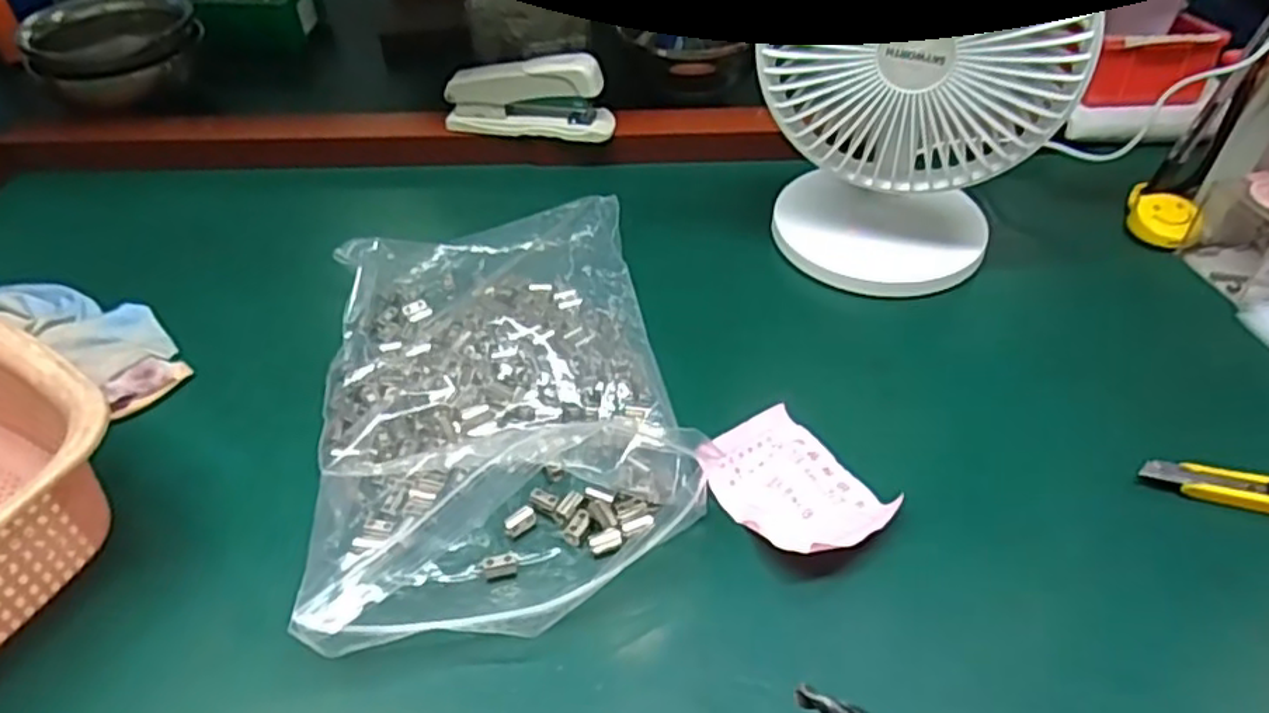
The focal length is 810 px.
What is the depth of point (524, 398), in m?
0.409
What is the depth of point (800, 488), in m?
0.371
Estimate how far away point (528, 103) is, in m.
0.571
